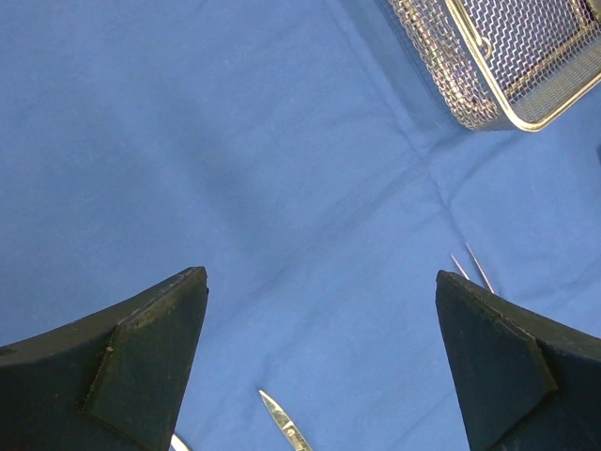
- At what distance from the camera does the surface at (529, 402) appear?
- The camera is 3.1 in from the surface at (529, 402).
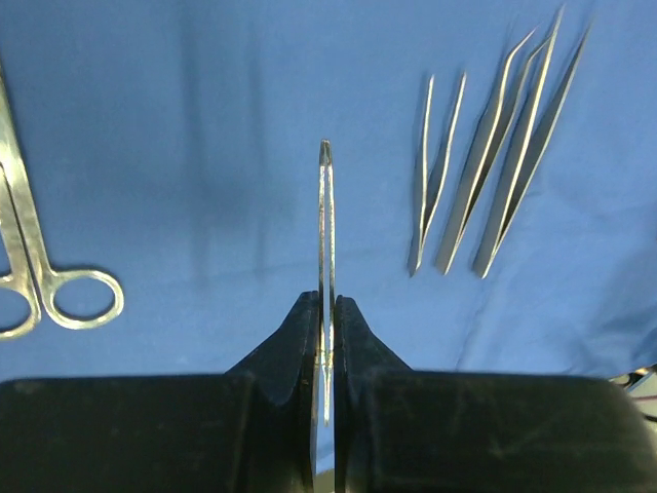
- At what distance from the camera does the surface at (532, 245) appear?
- The camera is 10.1 in from the surface at (532, 245).
